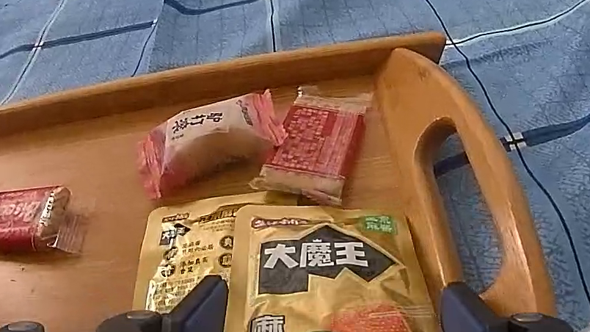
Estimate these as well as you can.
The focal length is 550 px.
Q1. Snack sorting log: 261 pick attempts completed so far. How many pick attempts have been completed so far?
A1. So far, 261 pick attempts have been completed.

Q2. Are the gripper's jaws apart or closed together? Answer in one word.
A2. Apart

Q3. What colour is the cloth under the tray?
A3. Blue

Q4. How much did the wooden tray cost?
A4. Can't tell from the photo

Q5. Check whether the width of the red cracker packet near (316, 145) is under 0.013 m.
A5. no

